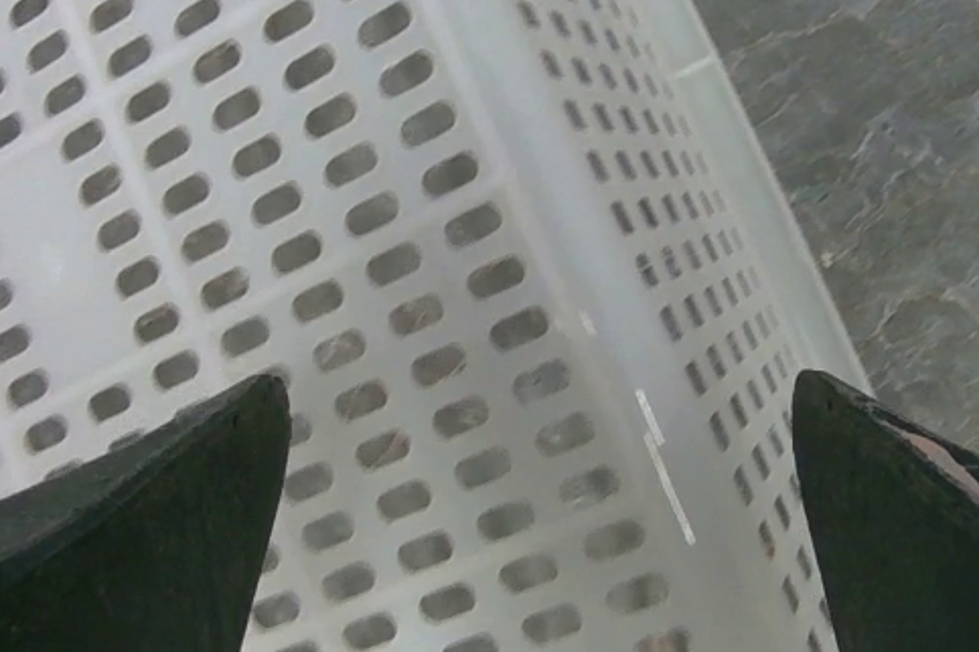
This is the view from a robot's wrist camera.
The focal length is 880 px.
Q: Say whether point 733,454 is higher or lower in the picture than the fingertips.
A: Point 733,454 is lower in the picture.
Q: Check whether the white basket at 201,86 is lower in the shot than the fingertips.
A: No.
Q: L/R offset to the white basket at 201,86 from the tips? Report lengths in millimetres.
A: Roughly 60 mm to the left for the white basket at 201,86.
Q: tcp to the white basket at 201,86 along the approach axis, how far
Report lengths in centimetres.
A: About 5 cm.
